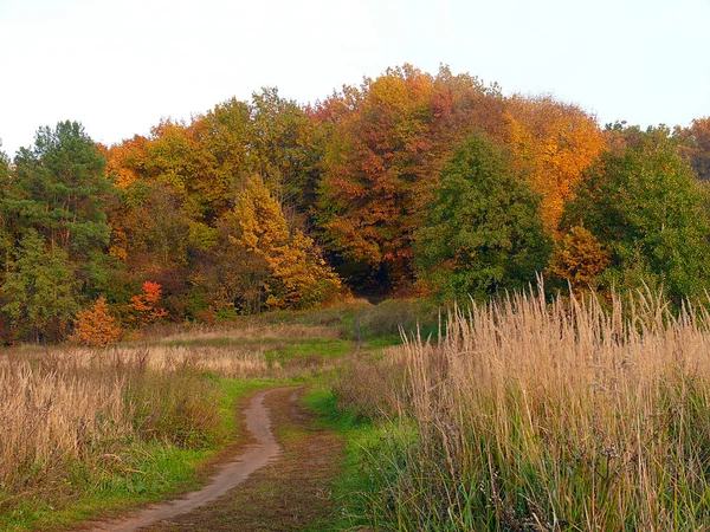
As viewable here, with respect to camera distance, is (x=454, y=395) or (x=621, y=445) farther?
(x=454, y=395)

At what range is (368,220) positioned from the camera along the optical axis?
56.8m

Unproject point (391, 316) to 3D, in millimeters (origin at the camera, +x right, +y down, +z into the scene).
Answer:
(2286, 3186, 46906)

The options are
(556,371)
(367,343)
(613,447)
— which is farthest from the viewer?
(367,343)

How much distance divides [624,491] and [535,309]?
2.09 meters

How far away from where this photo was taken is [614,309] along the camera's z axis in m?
6.13

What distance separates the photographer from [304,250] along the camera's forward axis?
2340 inches

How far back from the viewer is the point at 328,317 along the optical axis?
169ft

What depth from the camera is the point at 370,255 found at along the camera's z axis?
57094mm

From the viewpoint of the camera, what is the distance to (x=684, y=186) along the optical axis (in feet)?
101

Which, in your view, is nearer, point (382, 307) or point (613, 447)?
point (613, 447)

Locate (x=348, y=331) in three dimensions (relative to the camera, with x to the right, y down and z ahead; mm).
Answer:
(-407, 4107, 46312)

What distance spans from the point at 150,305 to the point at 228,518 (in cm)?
4967

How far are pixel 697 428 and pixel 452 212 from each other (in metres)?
32.2

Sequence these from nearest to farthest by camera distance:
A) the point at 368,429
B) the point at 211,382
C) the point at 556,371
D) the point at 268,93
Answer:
1. the point at 556,371
2. the point at 368,429
3. the point at 211,382
4. the point at 268,93

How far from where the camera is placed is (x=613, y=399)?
17.9 ft

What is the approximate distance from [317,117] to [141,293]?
2907 centimetres

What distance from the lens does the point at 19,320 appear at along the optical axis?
5344 centimetres

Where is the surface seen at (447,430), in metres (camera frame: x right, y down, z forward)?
(0.81, 1.44, 6.44)

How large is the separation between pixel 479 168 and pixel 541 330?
31171 millimetres

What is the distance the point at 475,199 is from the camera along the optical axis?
1447 inches

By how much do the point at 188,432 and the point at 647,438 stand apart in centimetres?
933
